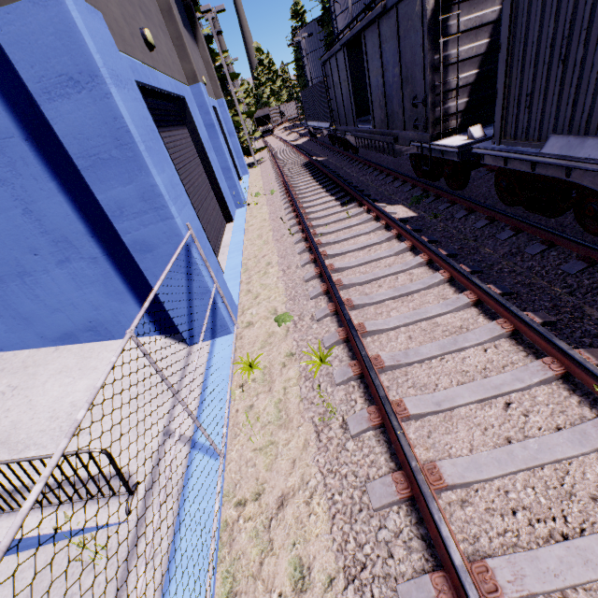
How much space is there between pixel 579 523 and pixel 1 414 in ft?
23.9

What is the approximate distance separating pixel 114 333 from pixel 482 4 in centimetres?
1067

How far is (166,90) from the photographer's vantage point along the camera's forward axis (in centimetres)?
826

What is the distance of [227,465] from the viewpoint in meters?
3.67

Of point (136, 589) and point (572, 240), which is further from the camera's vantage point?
point (572, 240)

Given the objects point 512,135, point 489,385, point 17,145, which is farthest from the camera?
point 512,135

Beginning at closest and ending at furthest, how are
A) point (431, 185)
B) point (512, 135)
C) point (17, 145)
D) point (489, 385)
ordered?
point (489, 385)
point (17, 145)
point (512, 135)
point (431, 185)

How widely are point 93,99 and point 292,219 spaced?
7190 mm

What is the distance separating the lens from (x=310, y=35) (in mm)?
36531

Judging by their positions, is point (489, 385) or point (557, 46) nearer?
point (489, 385)

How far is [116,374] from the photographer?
536 cm

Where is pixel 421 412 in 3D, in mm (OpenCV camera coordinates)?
(1383, 1278, 3365)

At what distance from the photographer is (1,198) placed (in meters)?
4.65

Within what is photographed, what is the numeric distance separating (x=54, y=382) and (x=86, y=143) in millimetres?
4027

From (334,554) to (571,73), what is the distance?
275 inches

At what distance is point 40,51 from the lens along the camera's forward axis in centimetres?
350

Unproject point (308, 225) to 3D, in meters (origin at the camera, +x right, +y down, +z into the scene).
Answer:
(0.30, -2.26, 9.22)

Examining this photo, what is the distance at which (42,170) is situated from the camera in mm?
4527

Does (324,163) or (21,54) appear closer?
(21,54)

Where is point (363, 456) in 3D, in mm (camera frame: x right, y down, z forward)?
(697, 1715, 3258)

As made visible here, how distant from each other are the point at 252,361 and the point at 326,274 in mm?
2311

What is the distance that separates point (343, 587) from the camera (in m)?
2.50

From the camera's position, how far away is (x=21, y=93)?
4.05m
